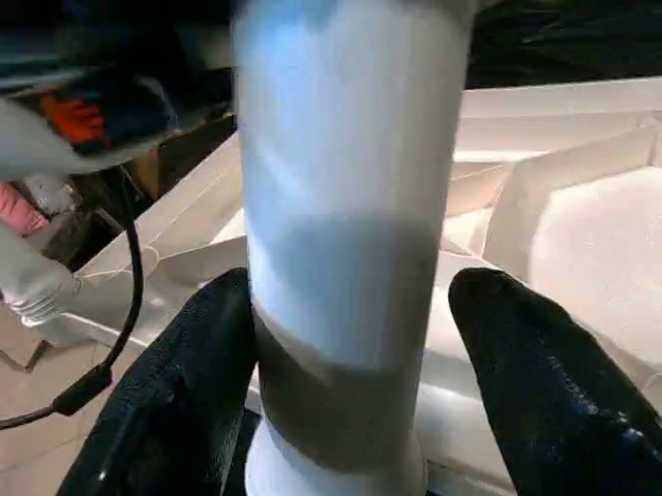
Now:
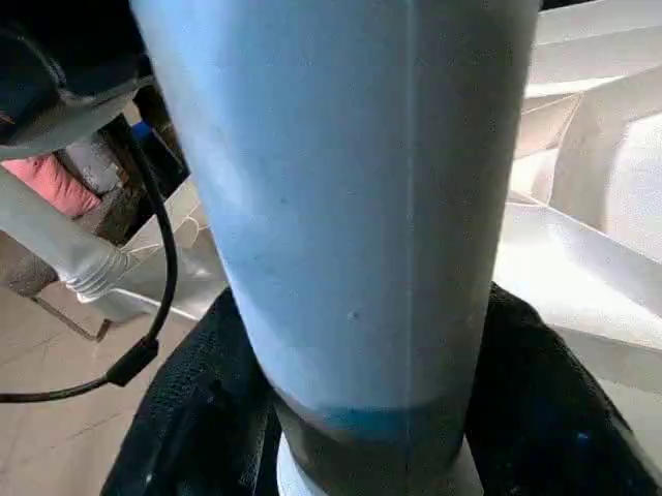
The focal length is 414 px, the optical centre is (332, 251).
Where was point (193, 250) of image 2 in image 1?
[152, 278]
